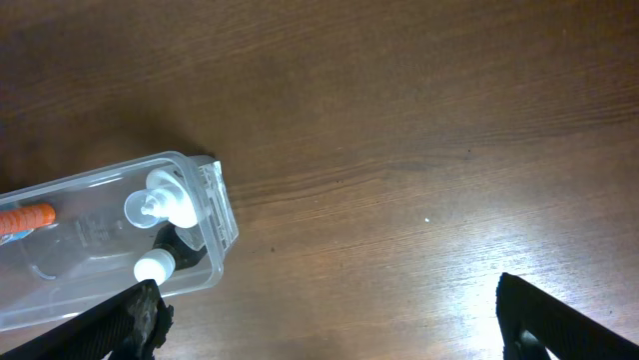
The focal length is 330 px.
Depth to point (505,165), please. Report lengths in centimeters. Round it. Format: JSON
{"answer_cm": 36}

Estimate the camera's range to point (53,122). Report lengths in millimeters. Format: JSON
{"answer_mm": 396}

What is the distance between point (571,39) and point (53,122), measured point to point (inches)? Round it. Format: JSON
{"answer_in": 24}

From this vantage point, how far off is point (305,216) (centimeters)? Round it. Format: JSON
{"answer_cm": 39}

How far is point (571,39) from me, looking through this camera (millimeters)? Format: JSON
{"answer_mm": 337}

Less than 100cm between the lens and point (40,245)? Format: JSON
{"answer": true}

